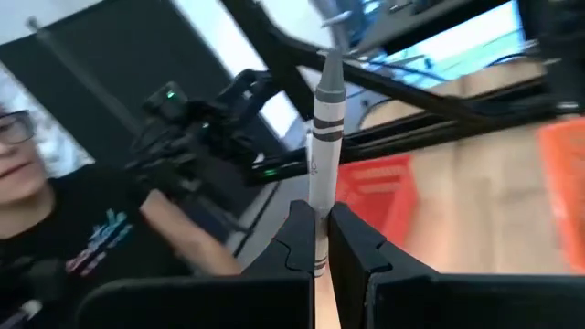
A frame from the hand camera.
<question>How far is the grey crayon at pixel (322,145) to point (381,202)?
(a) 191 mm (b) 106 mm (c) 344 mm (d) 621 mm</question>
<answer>c</answer>
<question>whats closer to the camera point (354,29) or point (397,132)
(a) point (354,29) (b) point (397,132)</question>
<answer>b</answer>
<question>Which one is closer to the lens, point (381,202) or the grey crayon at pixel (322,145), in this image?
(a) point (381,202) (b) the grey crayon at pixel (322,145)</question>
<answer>b</answer>
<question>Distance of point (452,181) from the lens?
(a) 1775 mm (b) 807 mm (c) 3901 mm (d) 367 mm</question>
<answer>d</answer>
